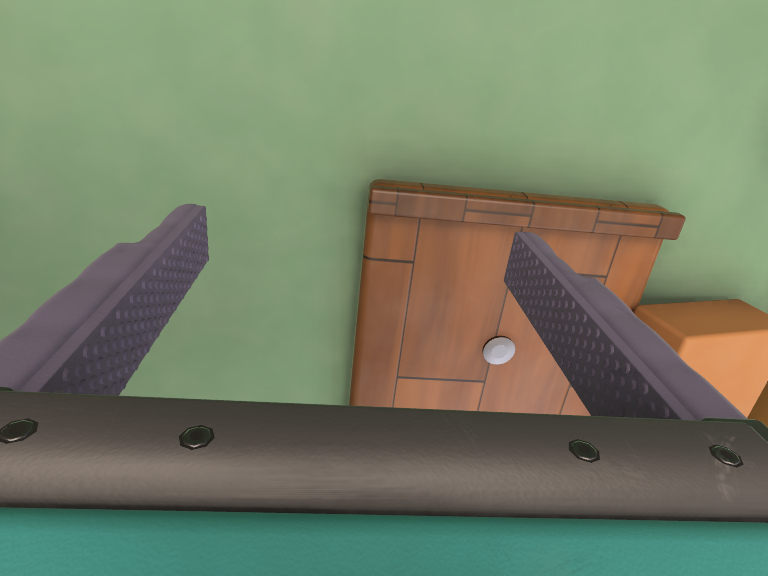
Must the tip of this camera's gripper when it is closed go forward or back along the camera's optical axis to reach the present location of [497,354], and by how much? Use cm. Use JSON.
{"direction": "forward", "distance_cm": 21.3}

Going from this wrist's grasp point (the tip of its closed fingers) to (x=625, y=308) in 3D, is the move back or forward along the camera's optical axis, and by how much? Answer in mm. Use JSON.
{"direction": "back", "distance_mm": 58}

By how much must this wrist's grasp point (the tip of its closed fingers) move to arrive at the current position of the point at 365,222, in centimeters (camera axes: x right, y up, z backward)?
(-0.5, 3.2, -16.6)

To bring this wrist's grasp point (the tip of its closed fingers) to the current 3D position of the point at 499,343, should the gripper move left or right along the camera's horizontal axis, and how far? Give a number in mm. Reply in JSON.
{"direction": "right", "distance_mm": 108}

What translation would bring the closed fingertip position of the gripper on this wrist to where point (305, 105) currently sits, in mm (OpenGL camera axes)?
(-47, 113, -141)

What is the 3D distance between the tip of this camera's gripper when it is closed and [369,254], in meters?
0.169

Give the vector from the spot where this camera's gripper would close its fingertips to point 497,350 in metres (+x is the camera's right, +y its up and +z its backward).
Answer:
(0.107, -0.072, -0.211)

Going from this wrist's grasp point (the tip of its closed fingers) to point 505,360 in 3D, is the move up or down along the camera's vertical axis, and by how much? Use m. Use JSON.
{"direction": "down", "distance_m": 0.082}

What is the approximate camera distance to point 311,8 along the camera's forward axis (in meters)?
0.322

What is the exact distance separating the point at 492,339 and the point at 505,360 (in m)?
0.026

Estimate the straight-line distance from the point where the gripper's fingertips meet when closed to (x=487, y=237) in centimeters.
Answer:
19.1

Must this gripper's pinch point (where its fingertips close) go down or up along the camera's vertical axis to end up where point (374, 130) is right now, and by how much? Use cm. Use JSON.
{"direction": "up", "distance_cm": 9.8}

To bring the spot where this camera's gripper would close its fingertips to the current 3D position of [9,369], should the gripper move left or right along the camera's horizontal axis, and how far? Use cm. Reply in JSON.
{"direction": "left", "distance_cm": 6.3}

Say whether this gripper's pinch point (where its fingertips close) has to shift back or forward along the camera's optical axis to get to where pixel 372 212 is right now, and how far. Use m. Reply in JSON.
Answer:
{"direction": "forward", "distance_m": 0.141}

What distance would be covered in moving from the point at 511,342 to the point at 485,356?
0.025 metres

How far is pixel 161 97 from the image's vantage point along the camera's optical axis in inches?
13.41

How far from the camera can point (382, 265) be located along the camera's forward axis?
380 millimetres

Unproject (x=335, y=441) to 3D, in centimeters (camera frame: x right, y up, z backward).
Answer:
(-0.7, -2.3, -7.2)

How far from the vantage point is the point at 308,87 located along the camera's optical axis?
1.126 feet

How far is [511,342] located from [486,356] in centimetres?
2.5
